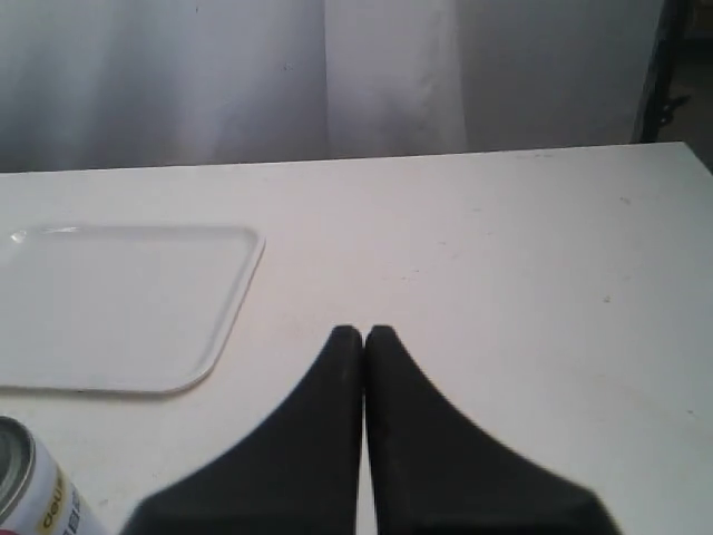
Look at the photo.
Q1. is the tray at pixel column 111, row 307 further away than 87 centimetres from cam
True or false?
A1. false

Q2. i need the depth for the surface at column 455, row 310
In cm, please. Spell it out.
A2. forty-two centimetres

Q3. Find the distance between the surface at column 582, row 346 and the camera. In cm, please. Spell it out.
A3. thirty-eight centimetres

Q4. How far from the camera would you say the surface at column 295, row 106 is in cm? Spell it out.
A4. seventy-two centimetres

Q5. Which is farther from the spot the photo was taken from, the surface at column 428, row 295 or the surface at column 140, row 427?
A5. the surface at column 428, row 295

